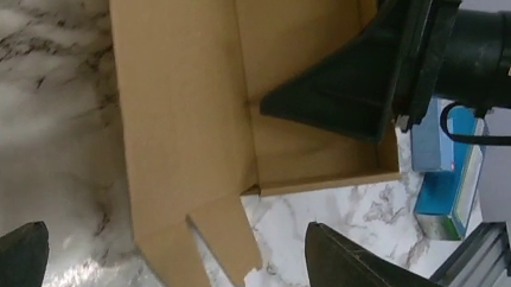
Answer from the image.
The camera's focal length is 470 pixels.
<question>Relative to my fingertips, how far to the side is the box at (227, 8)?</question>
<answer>2.9 centimetres right, more or less.</answer>
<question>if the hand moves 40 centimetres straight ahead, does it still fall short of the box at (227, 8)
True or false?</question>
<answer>false</answer>
